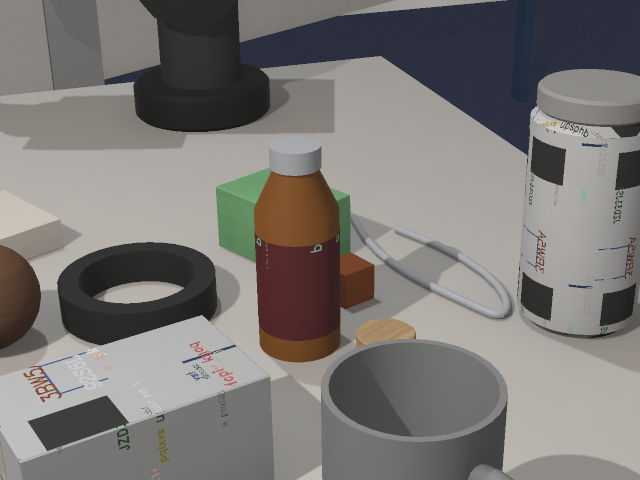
1. Who's closer to the camera, the point at (207, 123) or the cube at (355, 280)?
a. the point at (207, 123) b. the cube at (355, 280)
b. the cube at (355, 280)
2. What is the depth value of the point at (63, 344)?
a. 0.94 m b. 0.66 m c. 0.46 m d. 0.32 m
b. 0.66 m
3. Estimate the camera's range to the jar at (582, 204).
a. 2.12 m b. 0.61 m c. 1.14 m
b. 0.61 m
4. Say the depth of the point at (78, 423).
a. 0.13 m b. 0.07 m c. 0.25 m d. 0.46 m
d. 0.46 m
